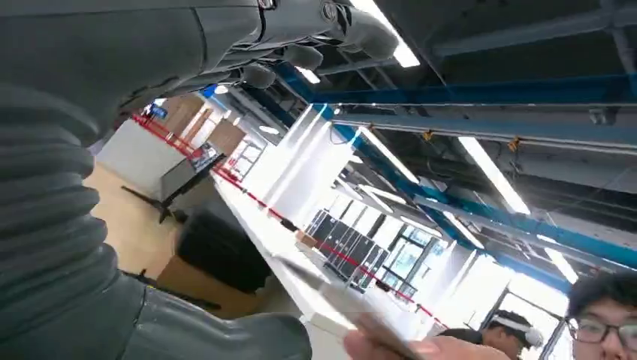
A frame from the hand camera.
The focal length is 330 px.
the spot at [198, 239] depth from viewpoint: 75.6 cm
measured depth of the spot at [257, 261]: 78.8 cm
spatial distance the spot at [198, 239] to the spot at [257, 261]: 14.6 cm
